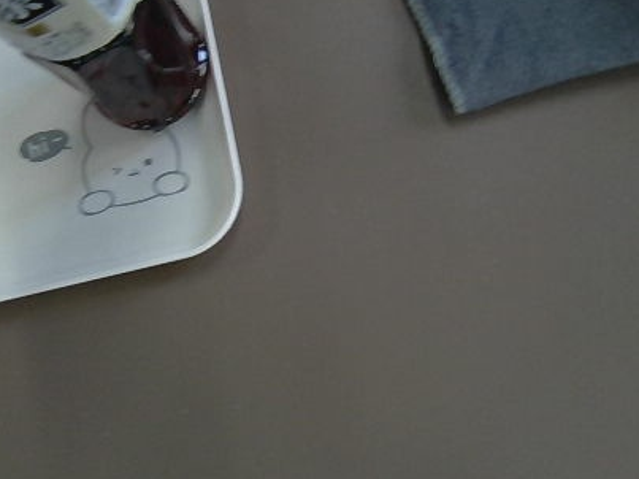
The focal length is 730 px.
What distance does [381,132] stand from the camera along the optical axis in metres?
0.367

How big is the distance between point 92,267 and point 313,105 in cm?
14.0

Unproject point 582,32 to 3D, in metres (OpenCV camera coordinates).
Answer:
(0.128, -0.100, 0.363)

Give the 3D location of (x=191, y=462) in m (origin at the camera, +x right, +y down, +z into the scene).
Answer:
(-0.063, 0.110, 0.356)

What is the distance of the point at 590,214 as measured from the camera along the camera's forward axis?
1.154 feet

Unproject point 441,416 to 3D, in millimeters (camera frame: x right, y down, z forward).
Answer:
(57, 84, 347)

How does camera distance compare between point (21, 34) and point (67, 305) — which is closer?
point (21, 34)

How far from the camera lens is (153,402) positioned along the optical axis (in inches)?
14.24

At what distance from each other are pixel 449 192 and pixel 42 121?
21.6 centimetres

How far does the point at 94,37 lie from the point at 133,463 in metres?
0.204

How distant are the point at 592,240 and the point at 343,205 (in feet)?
0.389

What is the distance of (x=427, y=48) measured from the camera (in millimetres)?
372

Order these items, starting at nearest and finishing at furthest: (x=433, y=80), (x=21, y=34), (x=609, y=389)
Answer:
1. (x=21, y=34)
2. (x=609, y=389)
3. (x=433, y=80)

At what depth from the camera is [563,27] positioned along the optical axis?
0.365 metres

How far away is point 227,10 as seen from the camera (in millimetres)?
384

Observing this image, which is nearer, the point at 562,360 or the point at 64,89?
the point at 562,360

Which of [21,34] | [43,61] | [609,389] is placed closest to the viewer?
[21,34]

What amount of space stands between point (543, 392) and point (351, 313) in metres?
0.096

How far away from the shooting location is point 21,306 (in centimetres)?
37.5

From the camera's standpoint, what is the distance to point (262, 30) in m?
0.380

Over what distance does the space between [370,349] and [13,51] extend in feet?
0.813

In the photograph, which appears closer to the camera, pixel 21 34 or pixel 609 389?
pixel 21 34

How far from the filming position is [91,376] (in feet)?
1.203
